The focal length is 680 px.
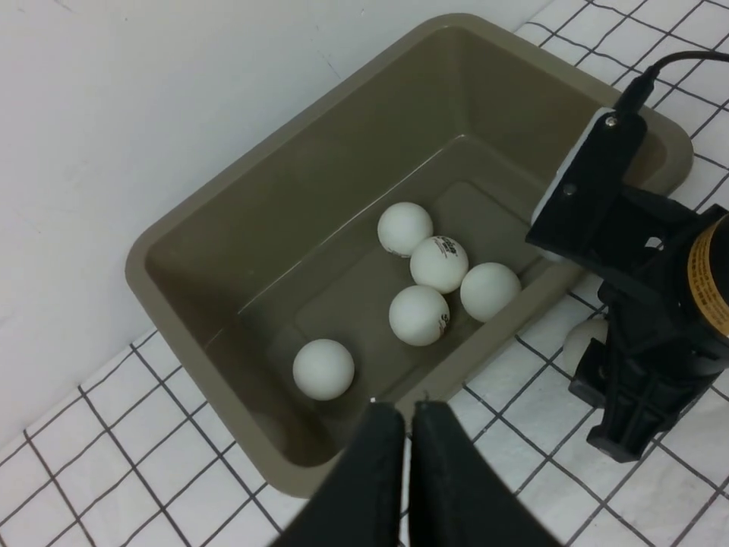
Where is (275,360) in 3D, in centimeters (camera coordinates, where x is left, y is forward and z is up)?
(6.2, 48.1, -6.1)

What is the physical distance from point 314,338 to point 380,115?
168 millimetres

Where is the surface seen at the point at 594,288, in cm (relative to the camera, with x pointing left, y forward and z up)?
(-15.3, 45.0, -1.0)

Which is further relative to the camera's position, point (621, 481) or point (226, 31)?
point (226, 31)

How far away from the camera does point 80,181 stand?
433 millimetres

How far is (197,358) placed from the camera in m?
0.40

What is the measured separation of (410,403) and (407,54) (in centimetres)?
26.3

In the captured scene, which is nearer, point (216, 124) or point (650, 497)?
point (650, 497)

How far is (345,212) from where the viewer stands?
526 millimetres

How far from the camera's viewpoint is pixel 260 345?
49.0 cm

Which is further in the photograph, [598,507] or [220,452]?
[220,452]

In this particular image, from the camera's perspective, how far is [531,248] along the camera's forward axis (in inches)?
18.77

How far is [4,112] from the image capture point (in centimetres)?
38.2

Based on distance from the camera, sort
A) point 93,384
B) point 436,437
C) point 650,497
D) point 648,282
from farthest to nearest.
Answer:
1. point 93,384
2. point 650,497
3. point 648,282
4. point 436,437

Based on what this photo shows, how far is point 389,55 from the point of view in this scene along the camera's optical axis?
0.49 metres

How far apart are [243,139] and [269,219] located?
6.0 cm

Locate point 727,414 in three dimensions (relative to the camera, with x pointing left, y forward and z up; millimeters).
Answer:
(-207, 384, -80)

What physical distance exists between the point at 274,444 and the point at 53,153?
21.7 cm

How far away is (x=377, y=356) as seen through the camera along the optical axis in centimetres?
46.1

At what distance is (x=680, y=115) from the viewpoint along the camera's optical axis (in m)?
0.51

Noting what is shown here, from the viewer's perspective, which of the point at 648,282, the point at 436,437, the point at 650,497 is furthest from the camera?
the point at 650,497

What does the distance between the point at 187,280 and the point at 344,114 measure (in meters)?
0.16

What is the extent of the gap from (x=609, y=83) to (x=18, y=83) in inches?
16.45
